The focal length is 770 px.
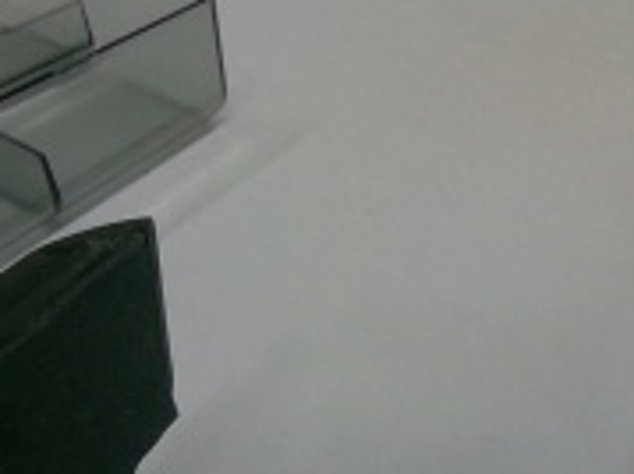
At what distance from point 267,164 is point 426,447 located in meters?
0.108

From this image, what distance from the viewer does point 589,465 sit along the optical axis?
0.157 metres

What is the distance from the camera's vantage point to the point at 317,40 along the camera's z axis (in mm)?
294

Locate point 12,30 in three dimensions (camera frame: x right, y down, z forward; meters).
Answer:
(-0.107, -0.075, 0.300)

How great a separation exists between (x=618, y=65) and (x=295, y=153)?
129 mm

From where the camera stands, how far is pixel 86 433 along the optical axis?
8.0cm

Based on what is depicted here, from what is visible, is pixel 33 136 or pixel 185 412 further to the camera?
pixel 33 136

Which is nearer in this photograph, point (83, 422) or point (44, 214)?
point (83, 422)

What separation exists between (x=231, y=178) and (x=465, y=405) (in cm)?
10.2

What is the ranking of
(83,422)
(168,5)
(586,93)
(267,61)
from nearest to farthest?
(83,422)
(168,5)
(586,93)
(267,61)

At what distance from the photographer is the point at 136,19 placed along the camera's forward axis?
0.252 meters

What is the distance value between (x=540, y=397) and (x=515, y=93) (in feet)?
0.420

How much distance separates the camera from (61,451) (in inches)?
3.02

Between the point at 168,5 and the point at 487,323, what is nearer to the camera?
the point at 487,323

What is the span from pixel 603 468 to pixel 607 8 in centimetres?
21.9

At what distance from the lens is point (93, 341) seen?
81 mm

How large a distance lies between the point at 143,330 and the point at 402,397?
0.097 m

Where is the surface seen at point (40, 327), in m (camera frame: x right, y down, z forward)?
(-0.024, 0.008, 0.074)

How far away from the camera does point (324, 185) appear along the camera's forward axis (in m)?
0.231

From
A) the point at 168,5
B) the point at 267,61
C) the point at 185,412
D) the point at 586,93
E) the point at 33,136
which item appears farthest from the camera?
the point at 267,61

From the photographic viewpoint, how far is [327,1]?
1.042ft

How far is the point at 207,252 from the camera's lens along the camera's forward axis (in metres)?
0.213

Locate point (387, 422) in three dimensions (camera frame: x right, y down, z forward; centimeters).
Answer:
(1.6, 4.1, 17.0)
